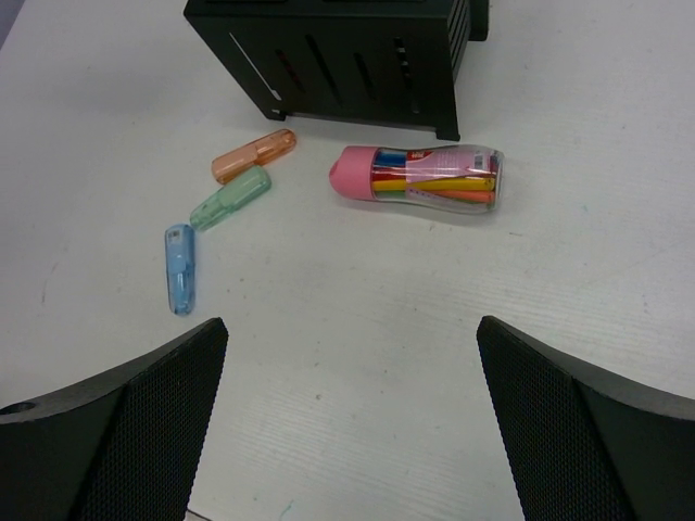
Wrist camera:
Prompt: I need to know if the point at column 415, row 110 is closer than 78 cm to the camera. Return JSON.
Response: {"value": true}

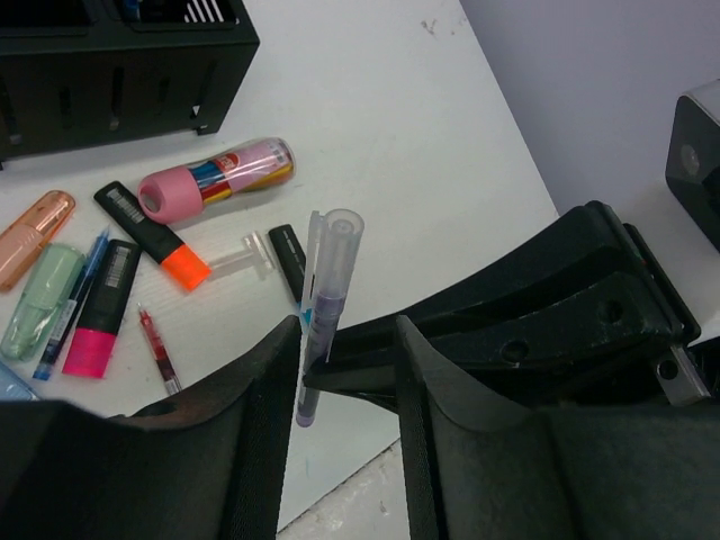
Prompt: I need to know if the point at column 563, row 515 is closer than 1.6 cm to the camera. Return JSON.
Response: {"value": false}

